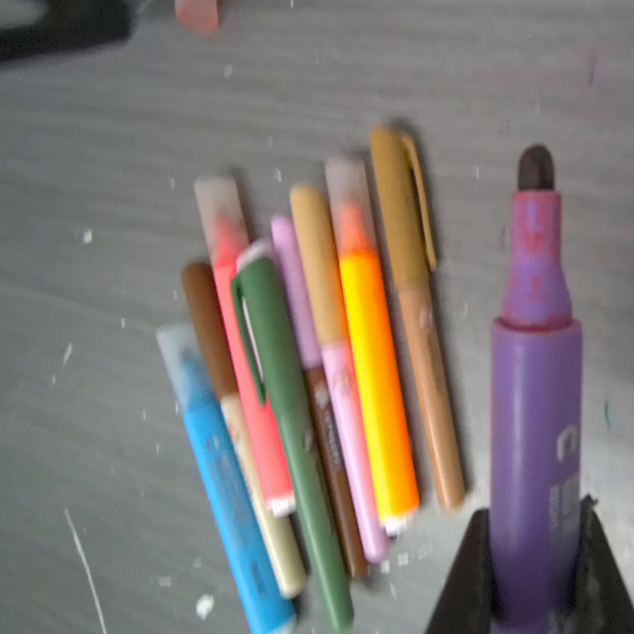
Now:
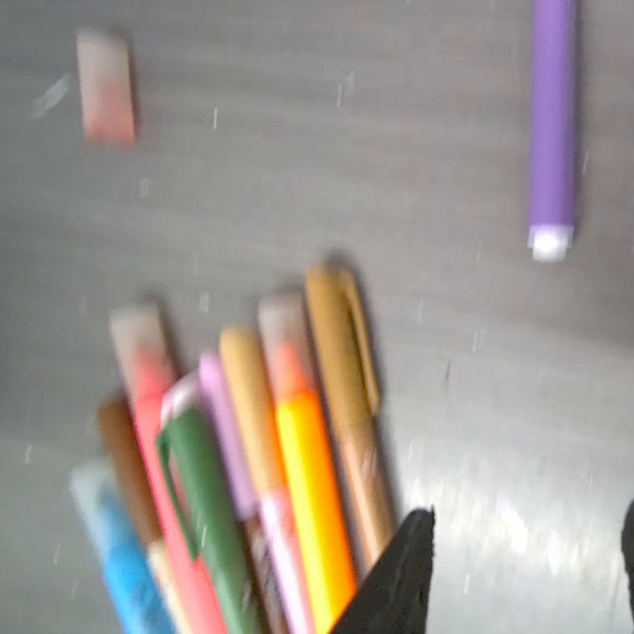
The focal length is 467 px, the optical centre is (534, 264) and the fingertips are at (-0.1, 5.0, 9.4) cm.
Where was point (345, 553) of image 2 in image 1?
[400, 406]
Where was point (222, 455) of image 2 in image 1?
[290, 307]
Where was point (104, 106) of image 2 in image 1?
out of view
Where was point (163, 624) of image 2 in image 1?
[232, 470]
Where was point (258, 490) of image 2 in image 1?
[322, 342]
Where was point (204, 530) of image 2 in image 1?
[271, 376]
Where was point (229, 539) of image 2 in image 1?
[293, 386]
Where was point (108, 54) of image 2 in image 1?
out of view
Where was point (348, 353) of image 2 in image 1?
[408, 208]
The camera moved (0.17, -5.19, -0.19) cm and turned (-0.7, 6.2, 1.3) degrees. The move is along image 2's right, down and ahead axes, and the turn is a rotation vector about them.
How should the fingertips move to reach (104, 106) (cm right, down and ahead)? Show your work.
Same point in image 1: out of view, so can't triangulate
Depth by eye ~ 18.7 cm
Right of the camera ~ -17.2 cm
Down from the camera ~ -6.0 cm
From the fingertips = (right, down, depth) - fingertips = (-17.2, -6.0, 18.7) - (-0.1, 5.0, 9.4) = (-17.1, -11.0, 9.3) cm
Would closing now pinch that exact spot? no
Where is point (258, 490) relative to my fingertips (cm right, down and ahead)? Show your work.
Same point in image 1: (322, 342)
Lens distortion: small
Without the rotation = (322, 342) rotated by (0.7, -6.2, -1.3) degrees = (260, 346)
Parallax in y = 346 - 490 = -144 px
Pixels from centre = 346 - 264 = 82 px
Depth = (focal length * move down - pixels from centre * move ahead) / parallax = (467 * (-5.19) - 82 * (-0.19)) / (-144) = (-2423.73 - (-15.58)) / (-144) = -2408.15 / (-144) = 16.7 cm
Right of the camera ~ -9.8 cm
Down from the camera ~ 7.6 cm
From the fingertips = (right, down, depth) - fingertips = (-9.8, 7.6, 16.7) - (-0.1, 5.0, 9.4) = (-9.7, 2.6, 7.3) cm
Would closing now pinch that exact spot? no
